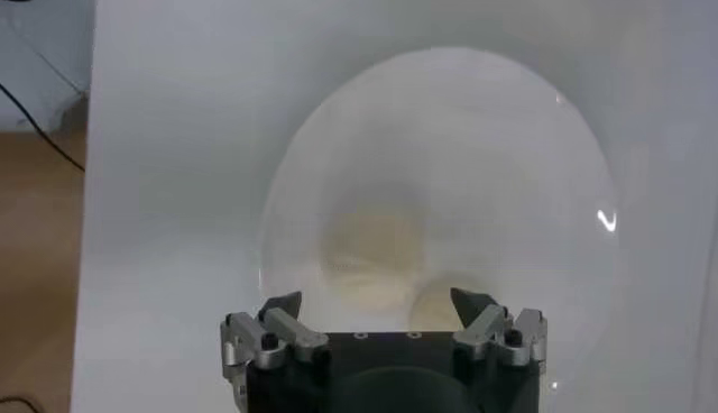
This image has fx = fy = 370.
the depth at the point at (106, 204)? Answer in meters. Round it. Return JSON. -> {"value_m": 0.25}
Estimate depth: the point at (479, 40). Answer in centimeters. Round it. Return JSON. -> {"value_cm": 31}
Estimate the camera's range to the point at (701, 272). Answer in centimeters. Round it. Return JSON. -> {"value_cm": 40}
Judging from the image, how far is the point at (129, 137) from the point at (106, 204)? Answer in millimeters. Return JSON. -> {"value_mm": 48}
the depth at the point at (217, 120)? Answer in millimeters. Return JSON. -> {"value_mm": 261}
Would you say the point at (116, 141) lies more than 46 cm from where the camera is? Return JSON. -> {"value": false}
